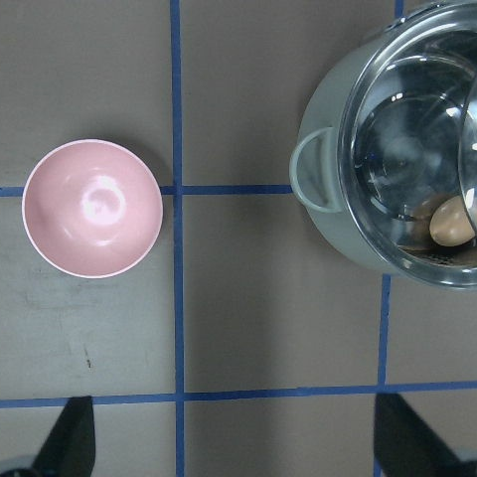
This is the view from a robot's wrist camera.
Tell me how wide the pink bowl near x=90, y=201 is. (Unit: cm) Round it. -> about 13 cm
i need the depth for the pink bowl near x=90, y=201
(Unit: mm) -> about 491 mm
